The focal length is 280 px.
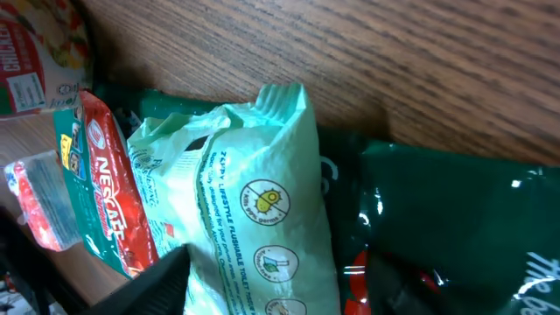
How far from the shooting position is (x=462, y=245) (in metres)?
0.078

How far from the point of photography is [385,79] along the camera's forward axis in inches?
3.15

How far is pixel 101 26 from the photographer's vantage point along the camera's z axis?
138mm

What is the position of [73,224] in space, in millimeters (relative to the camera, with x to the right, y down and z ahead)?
(-159, 53, 220)

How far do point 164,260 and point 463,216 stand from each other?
83mm

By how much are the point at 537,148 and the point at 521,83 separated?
1.6 centimetres

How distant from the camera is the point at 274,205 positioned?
0.070 m

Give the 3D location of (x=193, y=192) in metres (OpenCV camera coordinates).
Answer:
(-0.023, 0.010, 0.078)

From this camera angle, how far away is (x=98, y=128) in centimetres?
13.5

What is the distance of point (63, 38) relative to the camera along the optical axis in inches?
4.98

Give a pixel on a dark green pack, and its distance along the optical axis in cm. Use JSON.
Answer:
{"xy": [455, 218], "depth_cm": 7.7}

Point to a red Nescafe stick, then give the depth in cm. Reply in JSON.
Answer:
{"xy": [110, 201], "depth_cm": 14.8}

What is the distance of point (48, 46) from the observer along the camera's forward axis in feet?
0.399

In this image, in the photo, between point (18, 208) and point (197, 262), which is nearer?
point (197, 262)

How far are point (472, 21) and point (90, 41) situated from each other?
16.5 centimetres

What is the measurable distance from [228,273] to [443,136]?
7.2cm

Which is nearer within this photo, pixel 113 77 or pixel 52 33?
pixel 52 33

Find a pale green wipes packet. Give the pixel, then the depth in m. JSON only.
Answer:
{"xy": [254, 218], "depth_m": 0.072}

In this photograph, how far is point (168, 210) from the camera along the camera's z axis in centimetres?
8.9

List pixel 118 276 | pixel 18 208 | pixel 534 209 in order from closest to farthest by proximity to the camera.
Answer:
pixel 534 209, pixel 118 276, pixel 18 208
